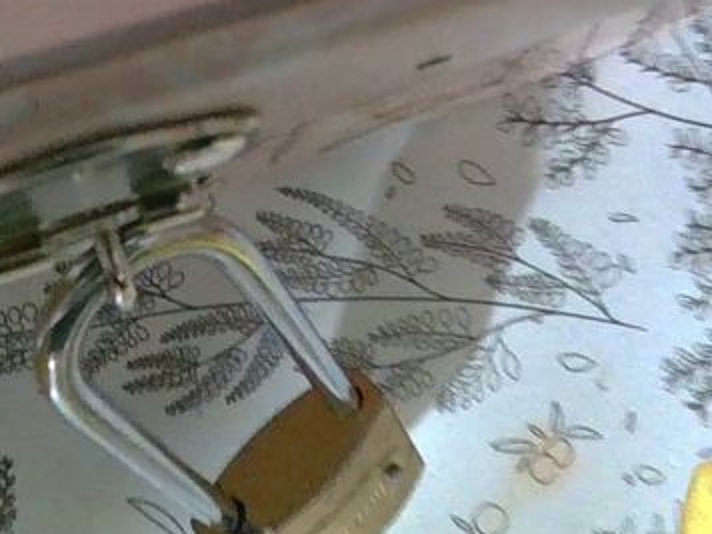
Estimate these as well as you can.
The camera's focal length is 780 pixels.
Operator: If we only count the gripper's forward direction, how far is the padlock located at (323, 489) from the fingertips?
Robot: 0.9 centimetres
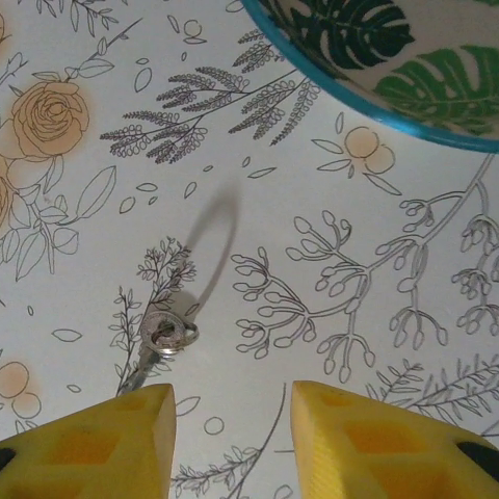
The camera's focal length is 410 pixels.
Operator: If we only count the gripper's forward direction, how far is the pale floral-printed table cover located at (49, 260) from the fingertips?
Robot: 5.2 centimetres
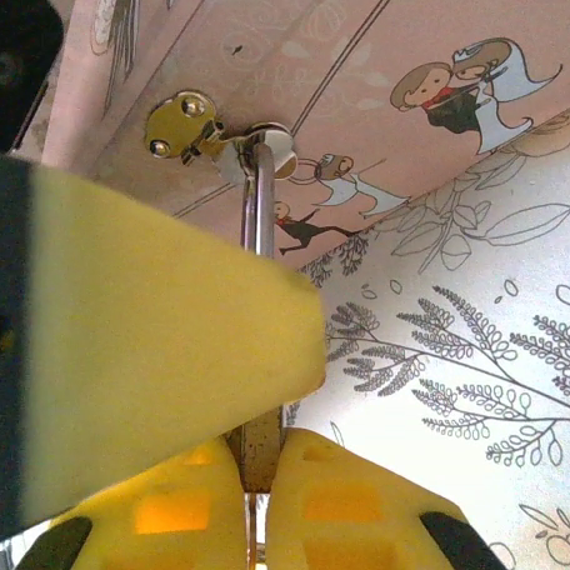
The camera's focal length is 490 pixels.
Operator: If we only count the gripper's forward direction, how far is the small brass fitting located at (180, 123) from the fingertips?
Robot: 4.7 centimetres
